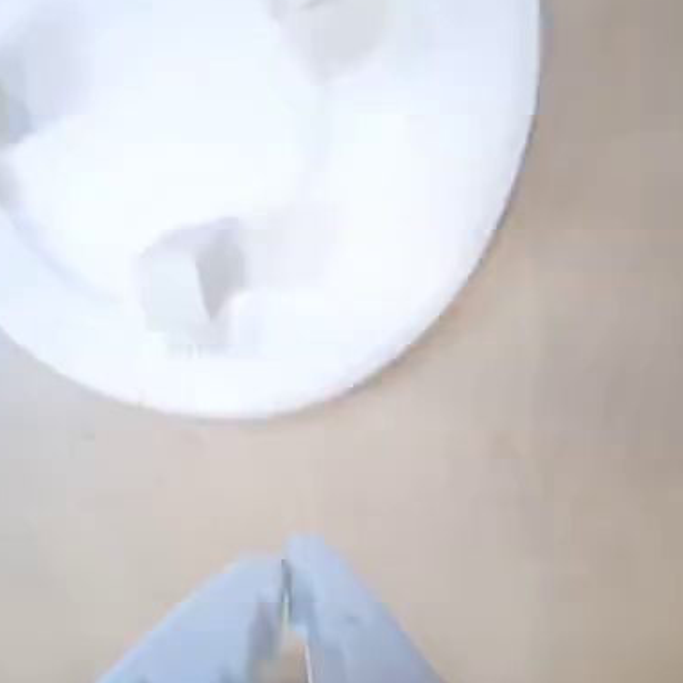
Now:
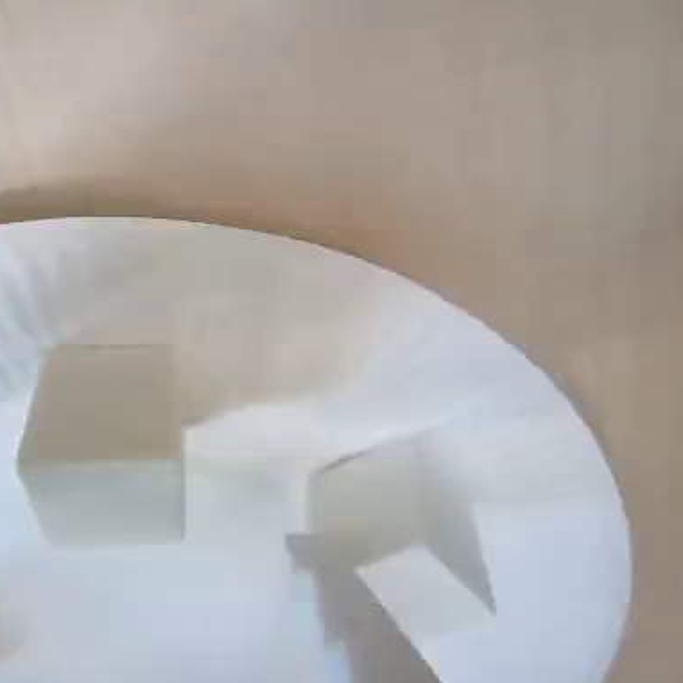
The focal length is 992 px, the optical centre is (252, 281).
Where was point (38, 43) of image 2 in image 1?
out of view
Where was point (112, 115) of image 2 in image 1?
out of view
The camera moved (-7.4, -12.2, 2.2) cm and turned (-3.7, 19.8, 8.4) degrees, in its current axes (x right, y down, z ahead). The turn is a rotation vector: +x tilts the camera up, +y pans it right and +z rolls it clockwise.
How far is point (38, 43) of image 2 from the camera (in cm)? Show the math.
Match in image 1: out of view, so can't triangulate
Estimated depth ≈ 12.2 cm
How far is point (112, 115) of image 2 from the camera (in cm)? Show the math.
Match in image 1: out of view, so can't triangulate
Estimated depth ≈ 12.7 cm
